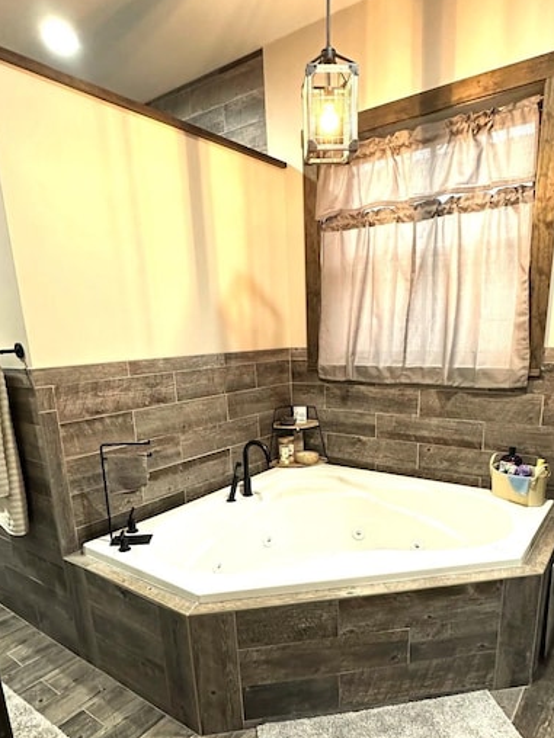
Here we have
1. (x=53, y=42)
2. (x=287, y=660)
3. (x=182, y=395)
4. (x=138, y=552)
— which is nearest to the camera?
(x=287, y=660)

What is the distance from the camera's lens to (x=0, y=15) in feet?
9.19

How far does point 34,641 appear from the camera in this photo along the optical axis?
218 centimetres

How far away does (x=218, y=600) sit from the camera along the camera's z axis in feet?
5.16

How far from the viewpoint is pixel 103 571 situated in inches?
72.7

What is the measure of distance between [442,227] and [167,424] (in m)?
1.76

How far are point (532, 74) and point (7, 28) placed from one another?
2.62 meters

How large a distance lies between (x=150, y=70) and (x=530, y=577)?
3.48 meters

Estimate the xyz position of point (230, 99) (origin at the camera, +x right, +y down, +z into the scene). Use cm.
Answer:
(-27, -158, 331)

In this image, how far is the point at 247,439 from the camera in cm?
291

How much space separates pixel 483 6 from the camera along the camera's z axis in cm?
248

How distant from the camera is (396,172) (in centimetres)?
276

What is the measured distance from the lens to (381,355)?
111 inches

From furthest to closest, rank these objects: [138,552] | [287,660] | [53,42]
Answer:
[53,42] > [138,552] > [287,660]

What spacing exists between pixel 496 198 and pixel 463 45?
0.71m

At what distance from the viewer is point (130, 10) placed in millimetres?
2782

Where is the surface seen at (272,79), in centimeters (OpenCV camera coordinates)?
(-1, -159, 311)

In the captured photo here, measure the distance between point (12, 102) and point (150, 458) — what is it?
149 cm

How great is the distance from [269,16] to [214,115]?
68 cm

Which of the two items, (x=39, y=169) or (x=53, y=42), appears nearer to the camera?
(x=39, y=169)

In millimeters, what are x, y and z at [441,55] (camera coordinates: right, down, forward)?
(801, -1448, 2606)

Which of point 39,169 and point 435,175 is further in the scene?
point 435,175

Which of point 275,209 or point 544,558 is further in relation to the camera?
point 275,209
